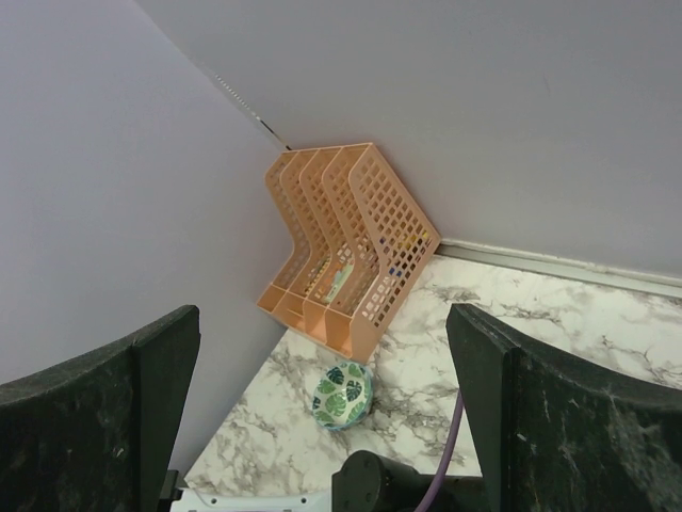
Report the depth value at pixel <93, 101>. I need it in inches. Answer: roughly 30.0 inches
depth of pixel <513, 374>
I need it in inches. Answer: roughly 3.7 inches
Can you tell how far pixel <12, 338> is from the camera, in inches? Answer: roughly 29.1 inches
Can you tell how far pixel <626, 143> is from the camera, in inches? Answer: roughly 17.9 inches
what depth is pixel <216, 114> at
I need it in inches. Answer: roughly 35.2 inches
Find the distance between pixel <47, 150> and the camera. I need it in inches. Answer: roughly 28.8 inches
Report the depth value at pixel <26, 418>. I need it in inches. Answer: roughly 2.6 inches
